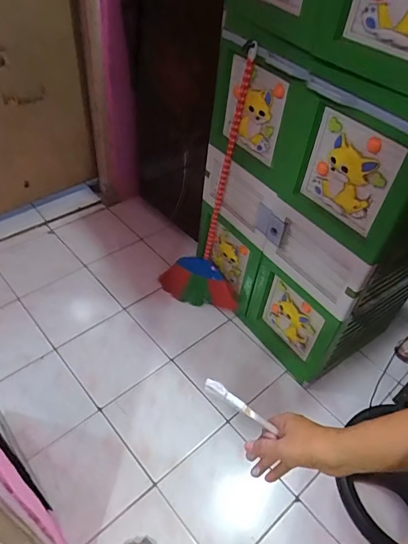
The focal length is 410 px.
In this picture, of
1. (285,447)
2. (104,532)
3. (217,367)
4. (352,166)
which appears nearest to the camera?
(285,447)

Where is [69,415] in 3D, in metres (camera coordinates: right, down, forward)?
(-0.434, 0.465, 1.332)

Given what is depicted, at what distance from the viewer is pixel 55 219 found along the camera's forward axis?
6.617ft

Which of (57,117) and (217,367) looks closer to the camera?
(217,367)

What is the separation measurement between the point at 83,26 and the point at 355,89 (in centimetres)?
125.1

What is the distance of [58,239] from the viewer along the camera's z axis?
1.933 metres

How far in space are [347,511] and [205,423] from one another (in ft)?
1.593

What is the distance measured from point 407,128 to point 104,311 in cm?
123.6

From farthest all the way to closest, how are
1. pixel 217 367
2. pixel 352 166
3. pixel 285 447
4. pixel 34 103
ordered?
pixel 34 103, pixel 217 367, pixel 352 166, pixel 285 447

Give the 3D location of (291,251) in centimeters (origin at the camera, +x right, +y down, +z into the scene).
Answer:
(26.5, -6.3, 124.5)

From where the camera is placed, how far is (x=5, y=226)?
1.906 meters

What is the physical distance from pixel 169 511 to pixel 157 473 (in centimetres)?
10.9

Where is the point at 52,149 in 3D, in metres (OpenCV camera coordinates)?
(-0.707, -0.569, 1.918)

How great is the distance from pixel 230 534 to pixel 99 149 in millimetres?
1688

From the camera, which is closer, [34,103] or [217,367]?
[217,367]

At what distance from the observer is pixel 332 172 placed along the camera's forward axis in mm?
1014

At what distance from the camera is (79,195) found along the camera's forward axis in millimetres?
2095

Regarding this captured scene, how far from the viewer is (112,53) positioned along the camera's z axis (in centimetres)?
168.3

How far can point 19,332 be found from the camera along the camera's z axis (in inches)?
60.62

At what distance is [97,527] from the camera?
1.103 meters

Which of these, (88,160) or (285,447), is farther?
(88,160)

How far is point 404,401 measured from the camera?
1.398 meters

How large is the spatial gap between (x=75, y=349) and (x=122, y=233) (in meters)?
0.642
